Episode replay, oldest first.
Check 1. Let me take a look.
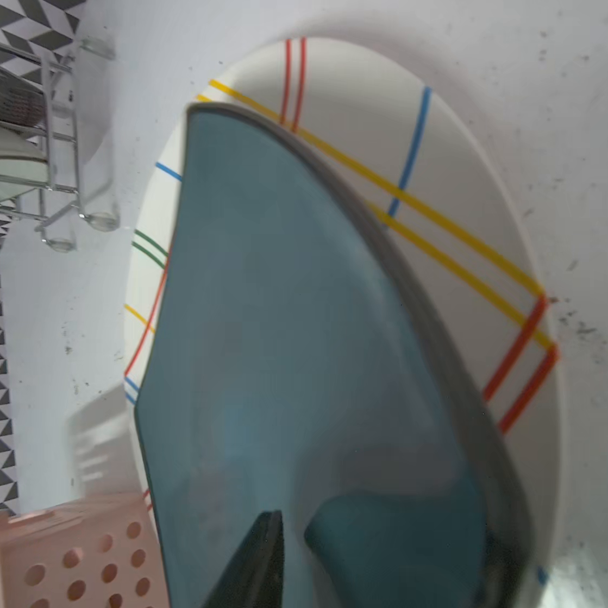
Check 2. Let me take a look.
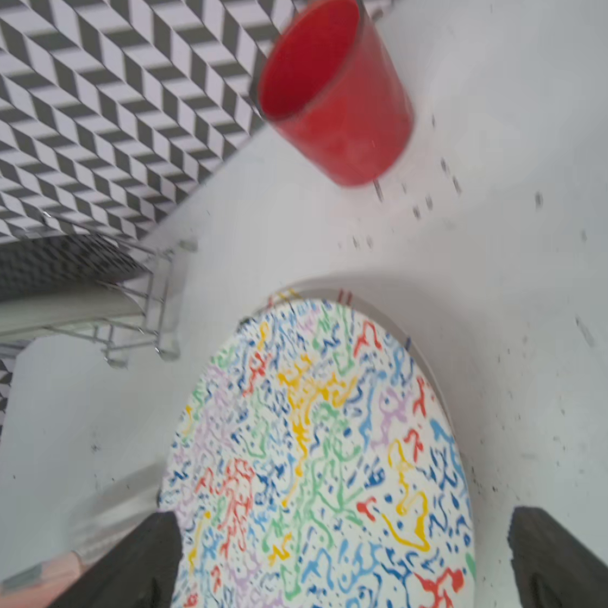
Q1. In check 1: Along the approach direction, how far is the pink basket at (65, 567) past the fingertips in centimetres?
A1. About 4.9 centimetres along the axis.

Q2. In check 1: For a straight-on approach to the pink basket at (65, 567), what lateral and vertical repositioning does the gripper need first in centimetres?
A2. 12.7 centimetres left and 10.5 centimetres down.

